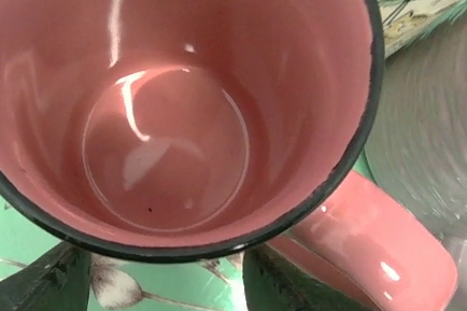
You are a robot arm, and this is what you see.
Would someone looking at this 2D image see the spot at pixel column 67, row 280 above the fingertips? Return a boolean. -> false
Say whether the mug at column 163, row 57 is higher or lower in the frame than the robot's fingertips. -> higher
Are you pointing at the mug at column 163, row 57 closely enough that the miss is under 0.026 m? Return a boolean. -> false
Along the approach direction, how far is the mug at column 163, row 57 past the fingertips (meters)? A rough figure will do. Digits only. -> 0.04
